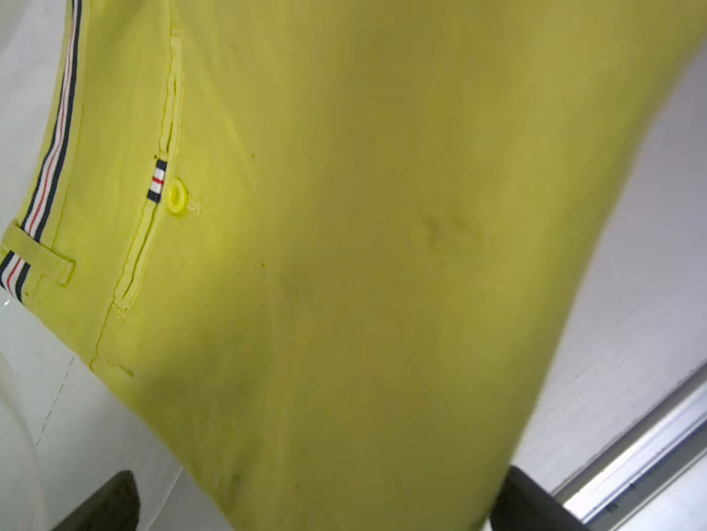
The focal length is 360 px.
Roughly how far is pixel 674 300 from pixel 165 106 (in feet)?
0.813

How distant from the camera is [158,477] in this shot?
0.626ft

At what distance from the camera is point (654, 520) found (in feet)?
0.517

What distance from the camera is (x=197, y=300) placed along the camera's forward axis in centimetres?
17.4

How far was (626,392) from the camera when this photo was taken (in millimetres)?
168

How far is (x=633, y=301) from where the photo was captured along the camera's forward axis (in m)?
0.174

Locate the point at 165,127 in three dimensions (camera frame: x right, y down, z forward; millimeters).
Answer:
(-94, -64, 173)

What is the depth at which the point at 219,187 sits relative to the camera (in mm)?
169

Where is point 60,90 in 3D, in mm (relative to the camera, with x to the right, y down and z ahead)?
(-164, -91, 189)

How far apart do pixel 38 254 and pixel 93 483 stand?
0.437ft

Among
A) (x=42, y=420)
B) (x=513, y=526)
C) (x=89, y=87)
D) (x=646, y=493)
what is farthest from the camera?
(x=42, y=420)

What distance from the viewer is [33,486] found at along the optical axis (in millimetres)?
202

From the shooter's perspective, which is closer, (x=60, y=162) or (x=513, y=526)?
(x=513, y=526)

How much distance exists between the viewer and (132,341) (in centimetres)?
18.3

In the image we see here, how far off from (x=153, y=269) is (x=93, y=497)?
121mm

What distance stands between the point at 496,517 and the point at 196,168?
17.2 centimetres

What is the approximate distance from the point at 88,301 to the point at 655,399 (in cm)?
28.4

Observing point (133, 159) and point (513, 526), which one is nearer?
point (513, 526)

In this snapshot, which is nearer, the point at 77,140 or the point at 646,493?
the point at 646,493

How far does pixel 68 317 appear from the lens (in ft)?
0.643

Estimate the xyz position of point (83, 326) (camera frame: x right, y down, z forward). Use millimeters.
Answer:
(-158, 34, 194)

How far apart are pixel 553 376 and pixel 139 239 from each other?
0.211 m

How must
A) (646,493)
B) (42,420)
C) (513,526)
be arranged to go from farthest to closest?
1. (42,420)
2. (646,493)
3. (513,526)
